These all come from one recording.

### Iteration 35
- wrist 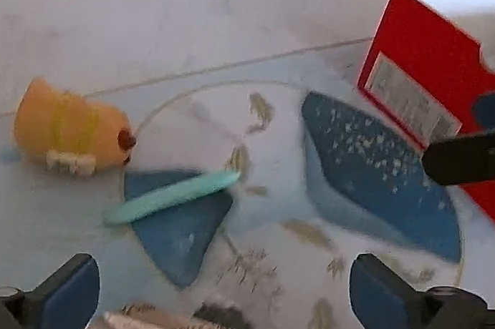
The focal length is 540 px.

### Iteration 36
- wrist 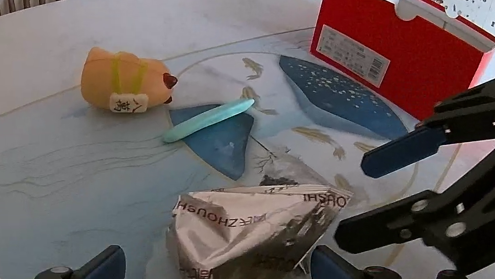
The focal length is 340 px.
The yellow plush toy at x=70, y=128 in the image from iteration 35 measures 4.7 cm across.
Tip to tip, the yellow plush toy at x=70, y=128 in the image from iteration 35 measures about 7.6 cm.
